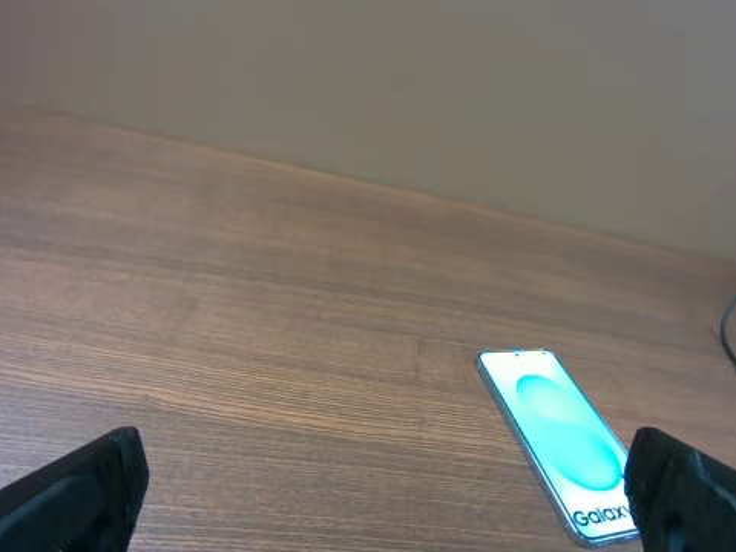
Seen from the camera, the surface at column 647, row 82 lies at a depth of 536 millimetres.
Between the surface at column 49, row 289 and the surface at column 581, row 221, the greater distance from the camera belongs to the surface at column 581, row 221.
The surface at column 726, row 192 sits 607 millimetres from the camera.
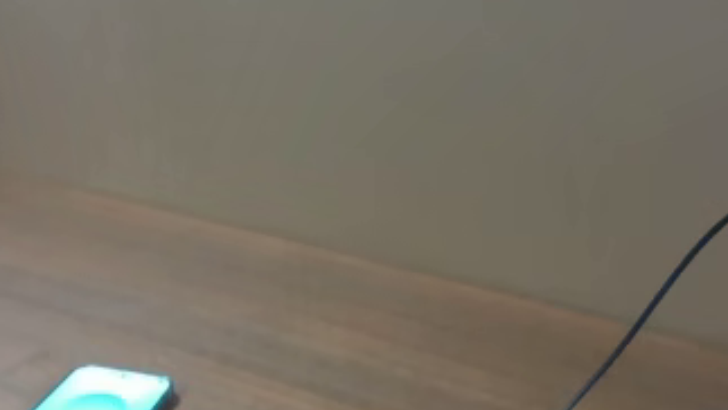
Seen from the camera, the surface at column 638, row 176 lies at a depth of 575 millimetres.
Between the surface at column 107, row 368 and the surface at column 361, row 185, the greater distance from the camera belongs to the surface at column 361, row 185.
The surface at column 420, row 127 sits 638 millimetres from the camera.
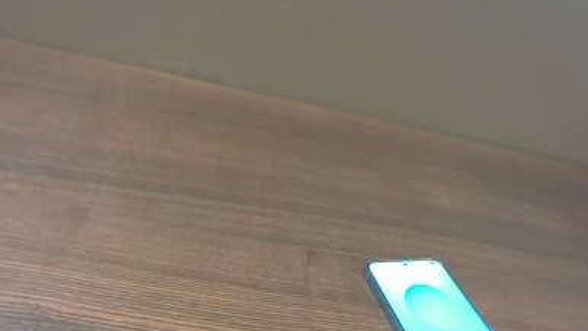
Seen from the camera, the surface at column 143, row 191 lies at a depth of 388 millimetres.
Between the surface at column 396, row 240 and the surface at column 293, row 148, the greater distance from the camera belongs to the surface at column 293, row 148.
The surface at column 19, row 84 sits 478 millimetres from the camera.
